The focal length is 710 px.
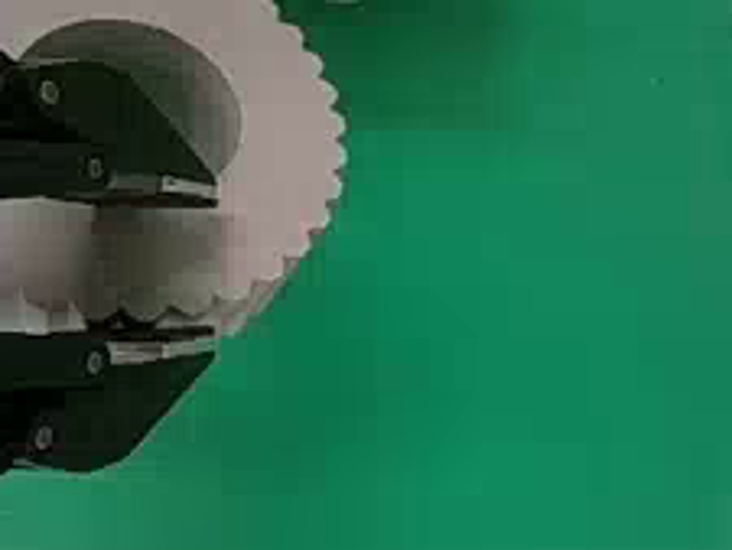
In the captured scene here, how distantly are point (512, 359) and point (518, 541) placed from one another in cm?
9.5

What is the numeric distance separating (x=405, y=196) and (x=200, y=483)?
0.163 metres

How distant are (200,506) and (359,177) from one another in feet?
0.541

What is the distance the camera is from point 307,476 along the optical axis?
0.325m

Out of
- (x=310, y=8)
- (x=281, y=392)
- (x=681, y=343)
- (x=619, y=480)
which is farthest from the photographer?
(x=681, y=343)

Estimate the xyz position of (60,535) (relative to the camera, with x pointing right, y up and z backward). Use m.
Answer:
(-0.112, -0.098, -0.288)

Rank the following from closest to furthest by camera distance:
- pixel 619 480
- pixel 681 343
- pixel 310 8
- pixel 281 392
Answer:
1. pixel 281 392
2. pixel 310 8
3. pixel 619 480
4. pixel 681 343

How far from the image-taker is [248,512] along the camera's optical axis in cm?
31.4

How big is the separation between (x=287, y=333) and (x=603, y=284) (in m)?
0.192

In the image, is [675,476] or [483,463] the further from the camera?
[675,476]

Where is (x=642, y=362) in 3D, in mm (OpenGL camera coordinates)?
(168, -54, -408)

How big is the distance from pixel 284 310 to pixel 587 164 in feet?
0.676

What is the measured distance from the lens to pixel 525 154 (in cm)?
39.7

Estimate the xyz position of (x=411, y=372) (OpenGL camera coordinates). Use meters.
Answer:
(0.024, -0.048, -0.351)

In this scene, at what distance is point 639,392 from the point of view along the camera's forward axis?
0.404 m

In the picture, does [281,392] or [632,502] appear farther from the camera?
[632,502]

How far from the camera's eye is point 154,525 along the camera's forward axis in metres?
0.300

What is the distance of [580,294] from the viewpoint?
1.306 feet

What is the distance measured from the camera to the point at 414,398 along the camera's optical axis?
35.0 centimetres

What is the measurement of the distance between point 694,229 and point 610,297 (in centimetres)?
9.2

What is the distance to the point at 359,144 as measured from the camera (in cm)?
35.8

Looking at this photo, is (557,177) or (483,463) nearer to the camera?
(483,463)

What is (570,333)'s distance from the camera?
39.2 centimetres
